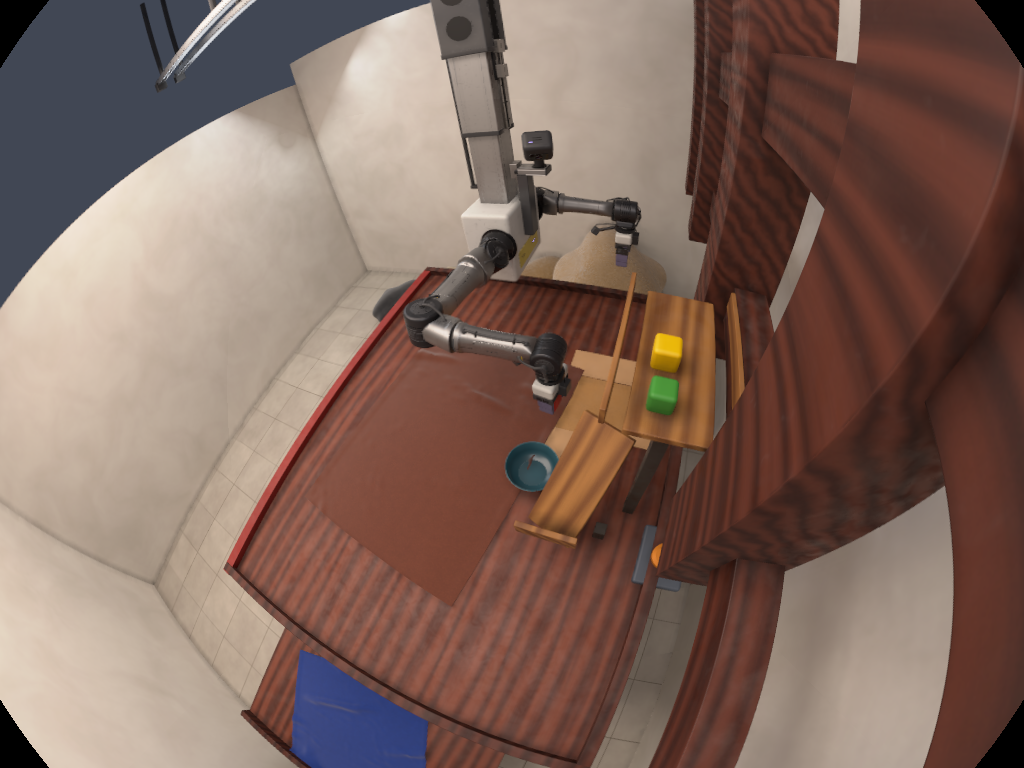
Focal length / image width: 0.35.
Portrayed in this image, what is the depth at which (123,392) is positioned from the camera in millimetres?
1323

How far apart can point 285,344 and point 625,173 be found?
9.348 ft

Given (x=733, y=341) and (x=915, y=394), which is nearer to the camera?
(x=915, y=394)

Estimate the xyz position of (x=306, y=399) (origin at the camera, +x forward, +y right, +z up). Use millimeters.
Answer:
(2378, -1515, -114)

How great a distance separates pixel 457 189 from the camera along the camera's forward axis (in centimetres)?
232.8

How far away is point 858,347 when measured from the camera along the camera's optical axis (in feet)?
0.467

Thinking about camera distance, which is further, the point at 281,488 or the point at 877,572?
the point at 281,488

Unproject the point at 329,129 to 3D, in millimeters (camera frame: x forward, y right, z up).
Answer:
(2133, -1455, 2029)

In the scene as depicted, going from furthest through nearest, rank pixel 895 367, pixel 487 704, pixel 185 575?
pixel 185 575 > pixel 487 704 > pixel 895 367

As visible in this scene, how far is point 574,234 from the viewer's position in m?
2.317

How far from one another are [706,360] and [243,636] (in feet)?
8.341

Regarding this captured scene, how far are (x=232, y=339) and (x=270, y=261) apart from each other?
672 mm

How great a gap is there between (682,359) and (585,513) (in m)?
0.400

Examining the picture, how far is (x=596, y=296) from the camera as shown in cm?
145.7

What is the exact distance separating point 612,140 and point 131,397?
3351mm

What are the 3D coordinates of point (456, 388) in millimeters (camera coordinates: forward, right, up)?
(1239, -191, -15)

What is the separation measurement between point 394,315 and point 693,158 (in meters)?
1.570

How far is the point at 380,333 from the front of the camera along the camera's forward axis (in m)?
1.459

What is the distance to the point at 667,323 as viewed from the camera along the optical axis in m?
0.665

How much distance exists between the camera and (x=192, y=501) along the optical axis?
1890 mm

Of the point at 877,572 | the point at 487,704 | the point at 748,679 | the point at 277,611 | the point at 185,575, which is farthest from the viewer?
the point at 185,575

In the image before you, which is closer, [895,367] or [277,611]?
[895,367]

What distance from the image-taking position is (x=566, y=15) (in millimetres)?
1167
